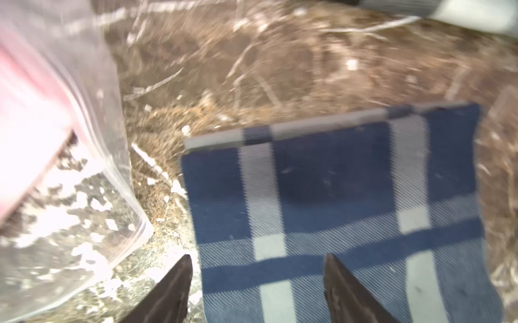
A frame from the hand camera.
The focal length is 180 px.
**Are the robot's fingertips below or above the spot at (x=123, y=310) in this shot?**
above

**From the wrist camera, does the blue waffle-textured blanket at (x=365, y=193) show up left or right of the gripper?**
right

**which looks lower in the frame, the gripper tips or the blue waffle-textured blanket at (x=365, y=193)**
the gripper tips

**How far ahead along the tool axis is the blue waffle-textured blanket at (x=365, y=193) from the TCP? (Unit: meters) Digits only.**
0.088

